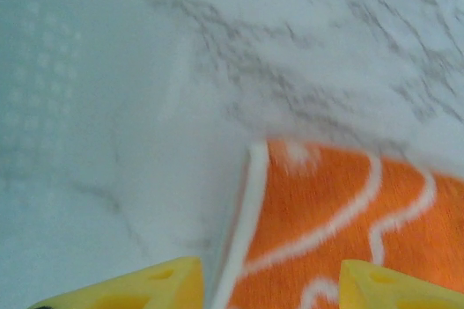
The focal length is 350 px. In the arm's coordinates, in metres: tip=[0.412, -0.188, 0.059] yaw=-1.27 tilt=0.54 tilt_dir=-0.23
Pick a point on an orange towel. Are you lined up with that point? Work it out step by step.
Orange towel: pixel (337, 205)
Where the gripper would land: (241, 237)
Error right in the image ≈ 0.038 m
Error up in the image ≈ 0.012 m
Image right, in the arm's axes = (cos(yaw), sin(yaw)) = (cos(-1.27), sin(-1.27)) = (0.296, -0.955)
Image up, in the arm's axes = (-sin(yaw), cos(yaw)) = (0.955, 0.296)
Move = error right × image right + error up × image up = 0.038 × (0.296, -0.955) + 0.012 × (0.955, 0.296) = (0.023, -0.033) m
Target = tip + move = (0.412, -0.188) + (0.023, -0.033) = (0.435, -0.221) m
Distance to move = √(0.023² + (-0.033)²) = 0.040 m
Lined up (within 0.02 m)? 0.040 ≥ 0.02, so no
